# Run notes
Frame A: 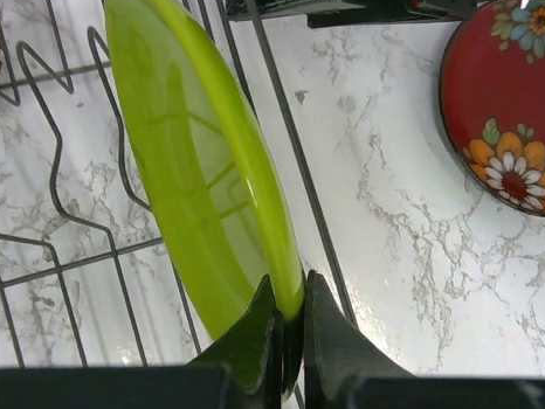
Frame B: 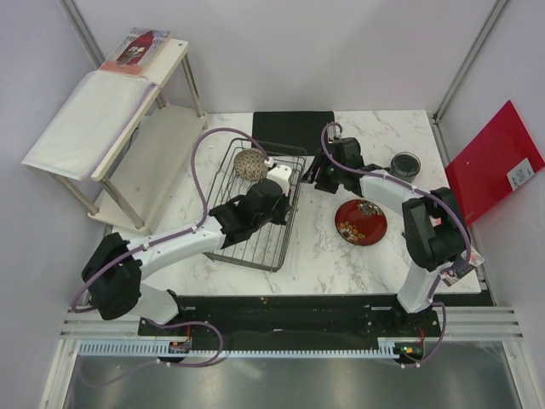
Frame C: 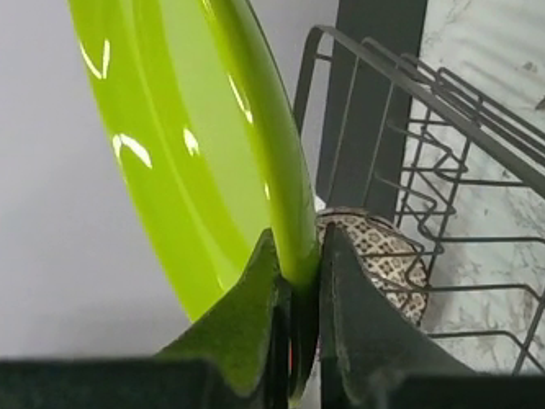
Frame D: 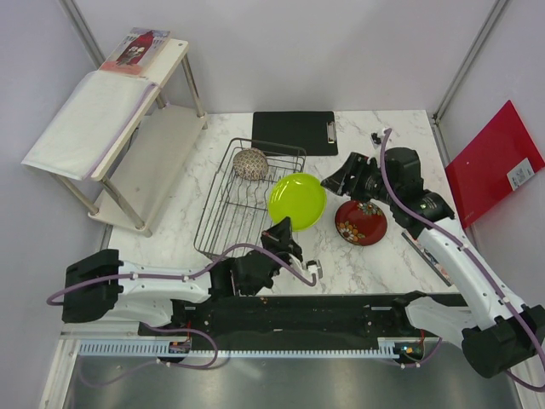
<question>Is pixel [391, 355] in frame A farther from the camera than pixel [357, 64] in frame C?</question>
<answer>No.</answer>
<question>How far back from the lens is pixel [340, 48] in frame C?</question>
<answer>69.8cm.</answer>
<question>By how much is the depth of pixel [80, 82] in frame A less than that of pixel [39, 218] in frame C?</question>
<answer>39.4cm.</answer>
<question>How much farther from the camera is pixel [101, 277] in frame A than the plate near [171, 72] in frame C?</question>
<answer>8.5cm.</answer>
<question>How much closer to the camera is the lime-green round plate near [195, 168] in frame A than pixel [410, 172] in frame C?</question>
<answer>33.8cm.</answer>
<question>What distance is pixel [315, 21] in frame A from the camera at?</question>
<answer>25.4cm.</answer>
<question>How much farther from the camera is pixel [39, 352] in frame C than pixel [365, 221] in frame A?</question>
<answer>43.4cm.</answer>
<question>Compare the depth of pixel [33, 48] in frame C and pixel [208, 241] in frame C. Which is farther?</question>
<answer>Pixel [33, 48] in frame C.</answer>
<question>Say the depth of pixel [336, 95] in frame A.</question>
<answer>31.1cm.</answer>
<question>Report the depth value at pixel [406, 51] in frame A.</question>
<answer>32.1cm.</answer>
